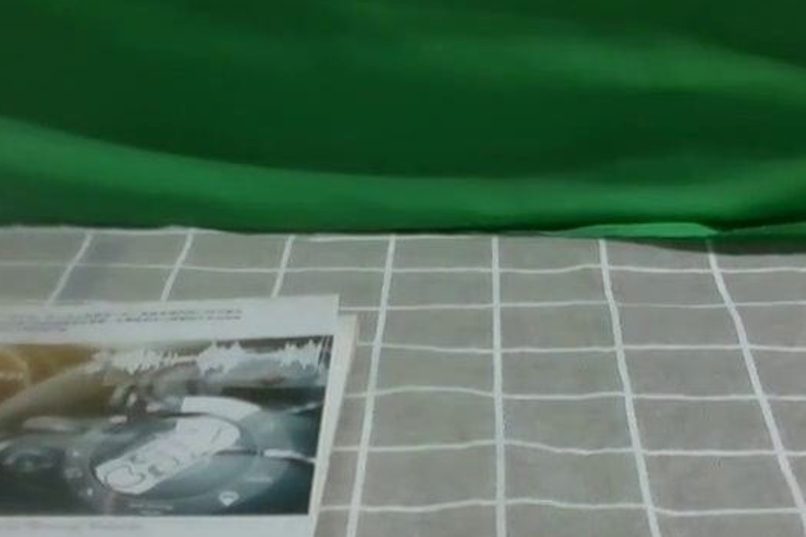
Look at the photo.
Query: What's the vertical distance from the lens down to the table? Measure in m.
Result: 0.249 meters
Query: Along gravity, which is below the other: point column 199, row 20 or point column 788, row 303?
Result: point column 788, row 303
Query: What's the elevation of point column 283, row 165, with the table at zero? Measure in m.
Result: 0.027 meters
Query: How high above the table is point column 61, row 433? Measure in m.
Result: 0.031 meters
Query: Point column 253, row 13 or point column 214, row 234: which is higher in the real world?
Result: point column 253, row 13
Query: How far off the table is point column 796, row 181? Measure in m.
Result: 0.020 meters
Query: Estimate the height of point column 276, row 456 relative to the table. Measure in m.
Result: 0.031 meters
